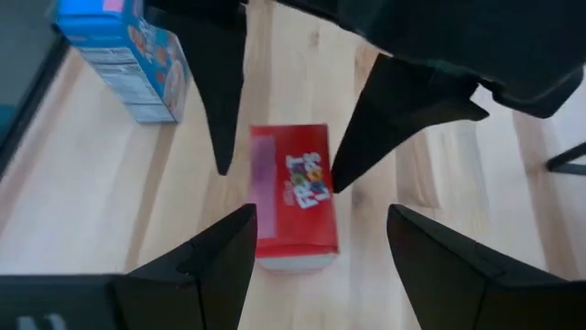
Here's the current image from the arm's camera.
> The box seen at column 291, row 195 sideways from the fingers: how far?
About 0.014m left, I think.
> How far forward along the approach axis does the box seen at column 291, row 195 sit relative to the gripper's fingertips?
Something like 0.040m.
